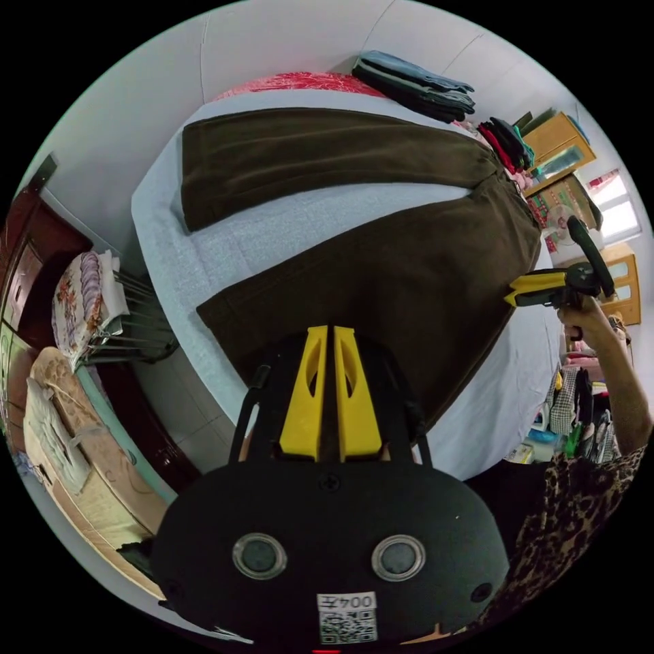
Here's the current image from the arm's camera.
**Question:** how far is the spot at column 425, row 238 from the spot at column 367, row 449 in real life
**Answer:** 28.8 cm

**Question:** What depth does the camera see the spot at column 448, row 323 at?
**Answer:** 23.6 cm

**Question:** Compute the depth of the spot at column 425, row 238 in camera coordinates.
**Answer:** 24.4 cm

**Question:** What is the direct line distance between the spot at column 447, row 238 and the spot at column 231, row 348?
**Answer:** 34.5 cm

